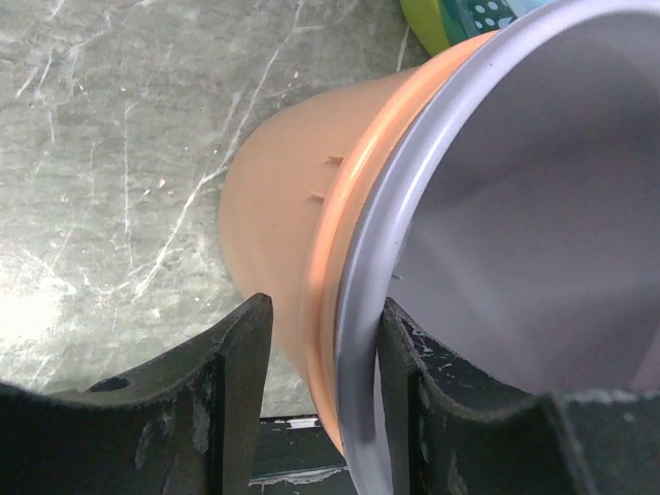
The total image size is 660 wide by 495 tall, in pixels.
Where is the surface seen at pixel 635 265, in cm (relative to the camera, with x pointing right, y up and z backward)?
(18.2, -1.1, -25.8)

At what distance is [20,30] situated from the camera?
29.5 cm

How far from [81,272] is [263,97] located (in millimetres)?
200

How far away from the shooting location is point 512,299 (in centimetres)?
28.9

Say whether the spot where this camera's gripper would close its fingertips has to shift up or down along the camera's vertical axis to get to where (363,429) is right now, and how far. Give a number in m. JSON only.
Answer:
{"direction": "down", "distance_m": 0.039}

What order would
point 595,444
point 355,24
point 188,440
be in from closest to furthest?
point 595,444
point 188,440
point 355,24

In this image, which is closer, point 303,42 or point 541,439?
point 541,439

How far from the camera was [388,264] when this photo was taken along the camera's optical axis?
12.9cm

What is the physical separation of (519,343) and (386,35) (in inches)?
11.77

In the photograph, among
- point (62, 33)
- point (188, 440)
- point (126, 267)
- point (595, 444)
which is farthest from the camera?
point (126, 267)

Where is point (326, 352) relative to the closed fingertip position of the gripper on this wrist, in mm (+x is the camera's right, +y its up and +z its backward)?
(1, -17, -3)

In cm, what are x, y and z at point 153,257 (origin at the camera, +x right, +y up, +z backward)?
(-14.3, -0.8, -36.2)

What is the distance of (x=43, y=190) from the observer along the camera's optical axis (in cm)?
32.0

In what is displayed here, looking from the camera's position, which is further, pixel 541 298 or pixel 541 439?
pixel 541 298

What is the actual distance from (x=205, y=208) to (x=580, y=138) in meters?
0.277

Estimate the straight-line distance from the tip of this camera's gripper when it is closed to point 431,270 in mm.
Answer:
174

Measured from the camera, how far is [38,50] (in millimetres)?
301

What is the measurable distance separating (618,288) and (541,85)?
0.133m

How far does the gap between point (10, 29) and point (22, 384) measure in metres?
0.251

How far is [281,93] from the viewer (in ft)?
1.247

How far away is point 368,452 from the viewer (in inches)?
5.62

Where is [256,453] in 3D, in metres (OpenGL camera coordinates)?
(-0.074, -0.206, -0.445)

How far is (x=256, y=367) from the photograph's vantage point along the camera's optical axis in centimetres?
11.7

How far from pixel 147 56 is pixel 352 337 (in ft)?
0.967

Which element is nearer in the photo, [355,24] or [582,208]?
[582,208]

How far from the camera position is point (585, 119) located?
236 mm

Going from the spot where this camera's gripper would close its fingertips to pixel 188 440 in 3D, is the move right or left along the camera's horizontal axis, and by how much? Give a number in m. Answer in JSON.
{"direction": "left", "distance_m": 0.019}
